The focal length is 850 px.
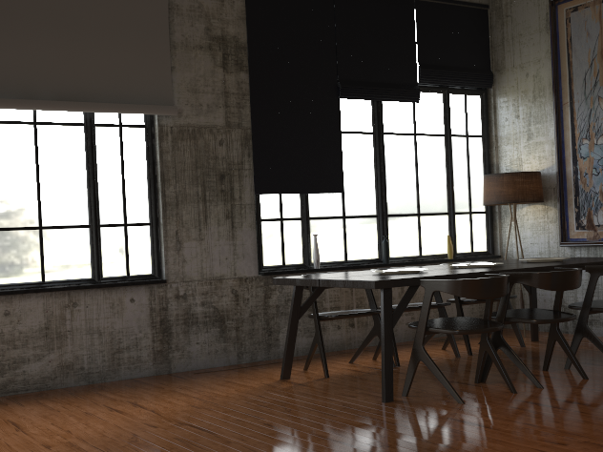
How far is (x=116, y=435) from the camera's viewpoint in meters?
6.11

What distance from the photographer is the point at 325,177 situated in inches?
398

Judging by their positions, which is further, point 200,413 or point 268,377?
point 268,377

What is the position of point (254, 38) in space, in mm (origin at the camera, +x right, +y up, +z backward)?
(-537, 2122, -9638)

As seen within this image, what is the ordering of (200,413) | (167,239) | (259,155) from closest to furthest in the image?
(200,413) → (167,239) → (259,155)

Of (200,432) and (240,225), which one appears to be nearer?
(200,432)

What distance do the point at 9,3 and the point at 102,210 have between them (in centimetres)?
219

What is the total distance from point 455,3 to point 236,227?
4.48 meters

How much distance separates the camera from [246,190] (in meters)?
9.49

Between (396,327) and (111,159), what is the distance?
13.6 ft

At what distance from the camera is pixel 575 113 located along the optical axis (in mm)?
10470

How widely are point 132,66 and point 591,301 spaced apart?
5108 millimetres

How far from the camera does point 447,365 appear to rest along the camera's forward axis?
862 cm

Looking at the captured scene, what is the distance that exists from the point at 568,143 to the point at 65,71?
607 centimetres

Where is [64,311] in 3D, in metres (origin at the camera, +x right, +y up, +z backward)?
(-2.35, -0.85, -8.31)

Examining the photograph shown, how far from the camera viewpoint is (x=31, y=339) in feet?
26.7

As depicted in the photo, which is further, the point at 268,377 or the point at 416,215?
the point at 416,215

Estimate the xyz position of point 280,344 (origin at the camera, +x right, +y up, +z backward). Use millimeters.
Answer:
(-236, -1363, -9659)

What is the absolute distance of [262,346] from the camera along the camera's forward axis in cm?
953

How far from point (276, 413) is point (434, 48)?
6.17 meters

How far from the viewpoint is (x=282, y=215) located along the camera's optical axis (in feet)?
32.3

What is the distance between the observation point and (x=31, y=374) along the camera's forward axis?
319 inches

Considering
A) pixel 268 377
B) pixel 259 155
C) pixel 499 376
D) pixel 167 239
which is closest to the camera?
pixel 499 376
